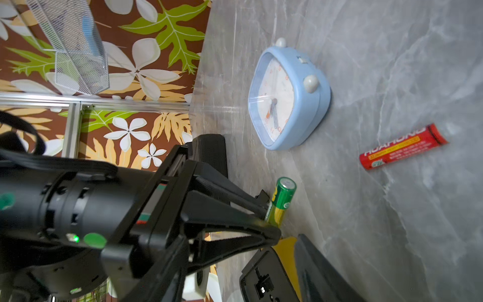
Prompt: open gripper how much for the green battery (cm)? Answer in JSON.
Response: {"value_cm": 1.3}

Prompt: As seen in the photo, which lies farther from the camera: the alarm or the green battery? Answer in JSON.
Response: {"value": "alarm"}

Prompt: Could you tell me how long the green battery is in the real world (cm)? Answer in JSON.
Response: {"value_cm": 3.8}

